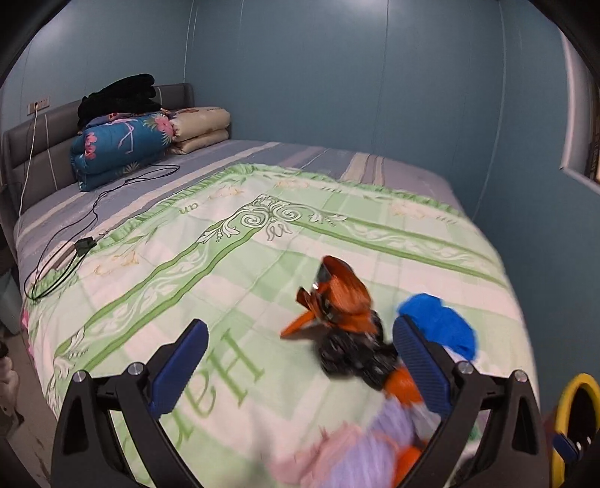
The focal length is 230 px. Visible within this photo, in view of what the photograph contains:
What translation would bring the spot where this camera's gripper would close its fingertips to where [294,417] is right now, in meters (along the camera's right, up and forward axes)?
(-0.005, -0.127, 0.059)

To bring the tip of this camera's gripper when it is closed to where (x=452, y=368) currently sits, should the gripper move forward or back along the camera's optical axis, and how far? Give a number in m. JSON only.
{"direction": "back", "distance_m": 0.063}

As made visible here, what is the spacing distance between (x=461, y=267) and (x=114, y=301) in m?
0.638

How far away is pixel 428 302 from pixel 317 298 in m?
0.181

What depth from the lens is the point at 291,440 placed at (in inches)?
6.61

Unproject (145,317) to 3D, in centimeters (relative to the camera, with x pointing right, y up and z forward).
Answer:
(-22.6, -9.0, 27.3)

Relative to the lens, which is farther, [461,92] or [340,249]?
[461,92]

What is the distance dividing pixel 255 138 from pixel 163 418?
1939mm

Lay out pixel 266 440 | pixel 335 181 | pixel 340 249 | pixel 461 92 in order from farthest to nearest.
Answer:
pixel 461 92 > pixel 335 181 > pixel 340 249 > pixel 266 440

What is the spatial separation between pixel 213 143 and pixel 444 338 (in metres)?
1.847

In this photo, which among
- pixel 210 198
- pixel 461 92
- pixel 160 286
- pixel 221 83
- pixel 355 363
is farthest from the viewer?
pixel 221 83

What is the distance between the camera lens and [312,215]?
54.5 centimetres

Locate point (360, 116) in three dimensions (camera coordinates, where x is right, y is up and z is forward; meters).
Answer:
(0.411, 0.949, 1.335)

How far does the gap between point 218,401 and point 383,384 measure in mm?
179

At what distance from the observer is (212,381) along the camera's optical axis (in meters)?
0.217

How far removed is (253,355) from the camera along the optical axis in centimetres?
25.1

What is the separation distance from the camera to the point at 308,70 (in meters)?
1.262

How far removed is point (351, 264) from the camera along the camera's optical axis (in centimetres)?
40.3

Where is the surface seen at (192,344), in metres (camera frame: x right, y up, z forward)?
(-0.051, -0.042, 0.095)

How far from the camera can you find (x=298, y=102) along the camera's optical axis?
1.428m

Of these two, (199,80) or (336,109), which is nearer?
(336,109)

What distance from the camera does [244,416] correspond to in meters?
0.187

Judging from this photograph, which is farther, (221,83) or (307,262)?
(221,83)

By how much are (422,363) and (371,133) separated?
1626mm

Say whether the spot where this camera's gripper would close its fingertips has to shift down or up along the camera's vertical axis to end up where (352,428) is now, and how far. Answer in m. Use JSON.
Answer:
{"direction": "down", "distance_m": 0.117}

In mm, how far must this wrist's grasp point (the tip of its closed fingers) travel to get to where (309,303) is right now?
95

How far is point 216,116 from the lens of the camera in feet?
4.841
